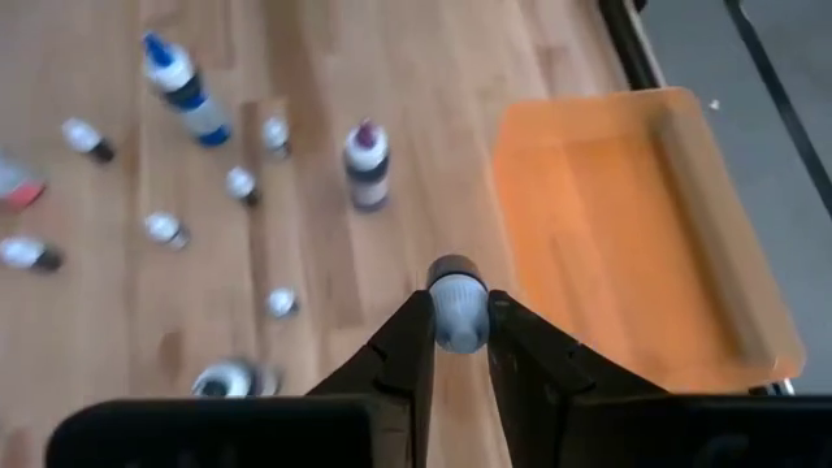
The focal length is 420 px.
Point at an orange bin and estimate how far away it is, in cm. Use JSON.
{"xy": [645, 274], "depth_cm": 38.9}
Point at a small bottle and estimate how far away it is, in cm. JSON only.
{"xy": [82, 137], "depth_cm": 33.8}
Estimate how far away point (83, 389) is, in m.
0.315
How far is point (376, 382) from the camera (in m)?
0.061
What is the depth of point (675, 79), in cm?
152.0
